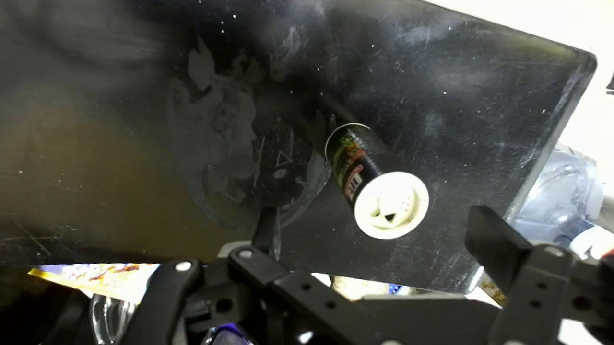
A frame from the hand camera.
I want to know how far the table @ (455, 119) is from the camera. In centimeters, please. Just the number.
26.5
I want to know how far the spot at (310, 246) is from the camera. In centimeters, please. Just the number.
29.4
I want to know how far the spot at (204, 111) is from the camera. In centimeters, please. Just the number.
22.7
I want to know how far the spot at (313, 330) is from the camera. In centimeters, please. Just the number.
8.0
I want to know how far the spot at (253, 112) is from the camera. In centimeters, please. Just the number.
23.4
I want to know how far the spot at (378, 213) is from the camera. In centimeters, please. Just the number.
19.4
